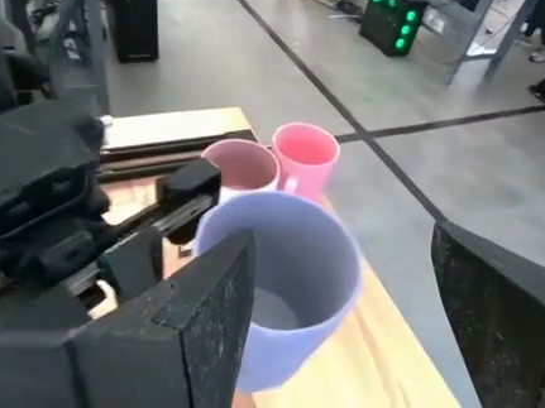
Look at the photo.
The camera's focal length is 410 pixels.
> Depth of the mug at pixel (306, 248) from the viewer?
9.7 inches
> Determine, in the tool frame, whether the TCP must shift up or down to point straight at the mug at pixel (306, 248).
down
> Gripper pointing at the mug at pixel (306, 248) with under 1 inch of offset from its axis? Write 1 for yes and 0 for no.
0
